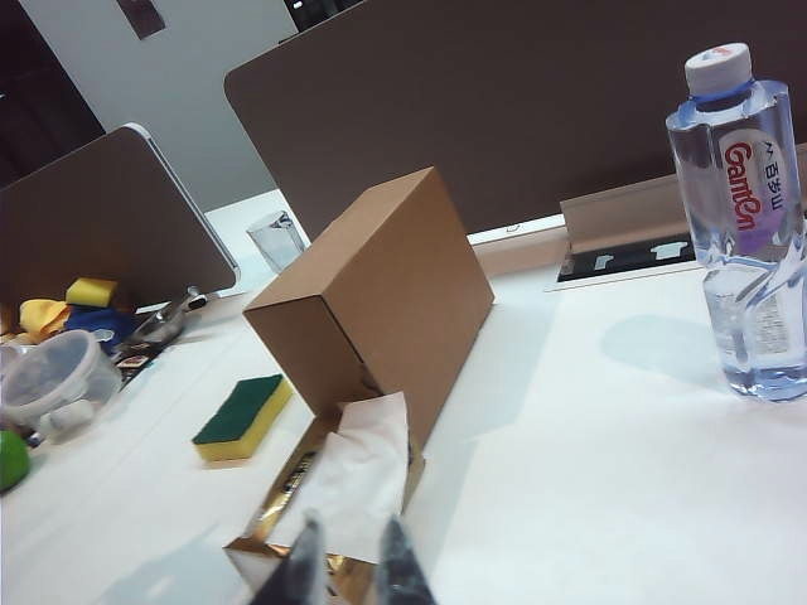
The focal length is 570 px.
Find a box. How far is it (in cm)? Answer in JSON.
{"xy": [373, 295], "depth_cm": 47.2}
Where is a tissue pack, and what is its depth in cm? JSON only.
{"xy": [336, 498], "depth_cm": 40.9}
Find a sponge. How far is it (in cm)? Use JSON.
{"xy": [243, 417], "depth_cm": 62.6}
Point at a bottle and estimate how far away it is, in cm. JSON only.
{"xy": [745, 214], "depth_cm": 32.8}
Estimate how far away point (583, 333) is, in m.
0.55
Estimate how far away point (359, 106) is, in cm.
74.0
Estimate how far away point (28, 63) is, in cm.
293.0
